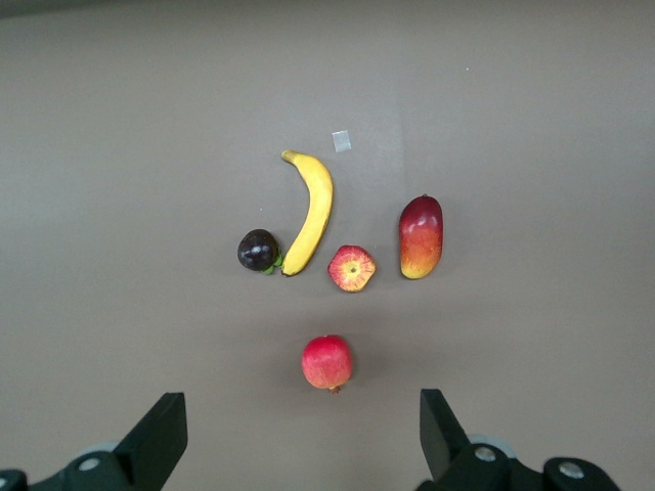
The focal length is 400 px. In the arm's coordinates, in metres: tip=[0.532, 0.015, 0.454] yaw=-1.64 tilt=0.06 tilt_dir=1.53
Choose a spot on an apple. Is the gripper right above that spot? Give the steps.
Apple: at (351, 268)
Going straight down, the gripper lands at: (340, 268)
Gap right in the image ≈ 0.016 m
Gap up in the image ≈ 0.000 m
Image right, in the arm's axes = (cos(yaw), sin(yaw)) = (cos(-1.64), sin(-1.64)) = (-0.069, -0.998)
Image up, in the arm's axes = (-sin(yaw), cos(yaw)) = (0.998, -0.069)
Move = gap right × image right + gap up × image up = 0.016 × (-0.069, -0.998) + 0.000 × (0.998, -0.069) = (-0.001, -0.016) m
New position = tip + move = (0.532, 0.015) + (-0.001, -0.016) = (0.531, -0.001) m
Distance to move = √((-0.001)² + (-0.016)²) = 0.016 m
Lined up (within 0.02 m)? 0.016 < 0.02, so yes
